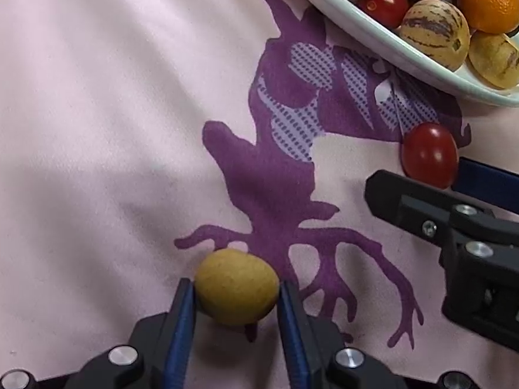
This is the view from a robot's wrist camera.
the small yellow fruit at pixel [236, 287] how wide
1.1 in
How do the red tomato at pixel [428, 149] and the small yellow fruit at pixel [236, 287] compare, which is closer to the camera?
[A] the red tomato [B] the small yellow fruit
B
